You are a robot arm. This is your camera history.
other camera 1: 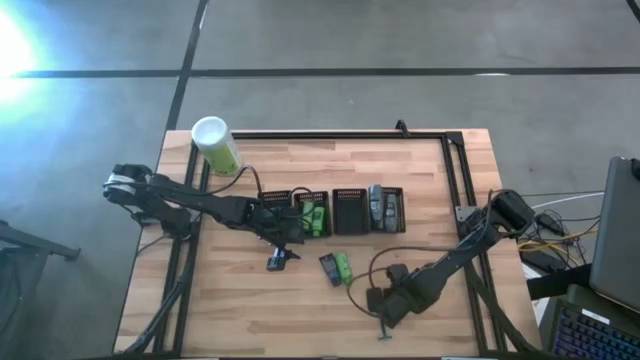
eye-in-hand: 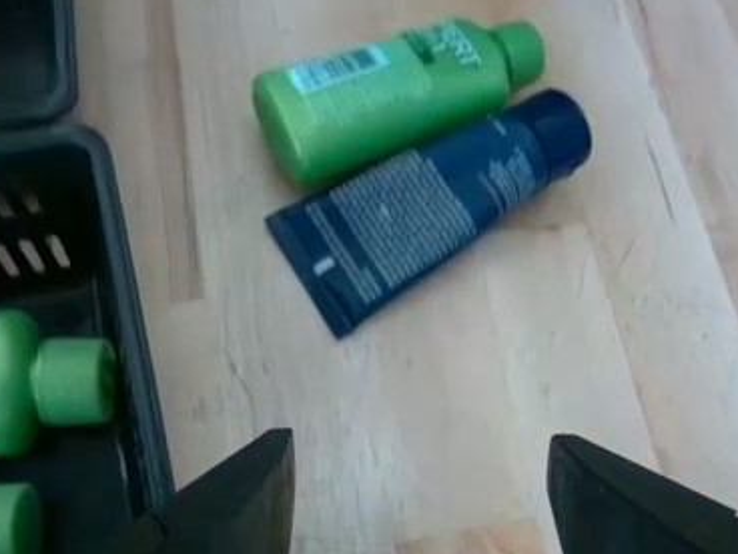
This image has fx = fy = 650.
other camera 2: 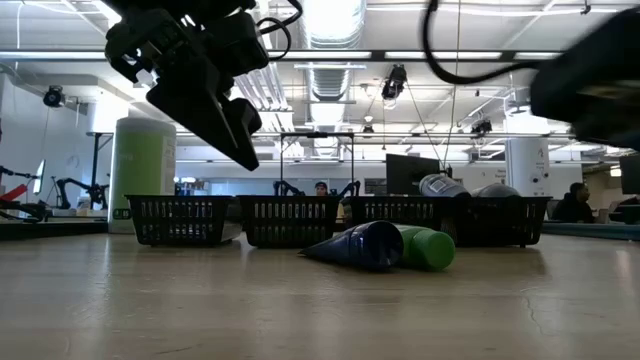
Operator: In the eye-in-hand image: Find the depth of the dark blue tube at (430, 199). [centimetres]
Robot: 20.6
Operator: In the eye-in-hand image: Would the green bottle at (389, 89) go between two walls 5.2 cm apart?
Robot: yep
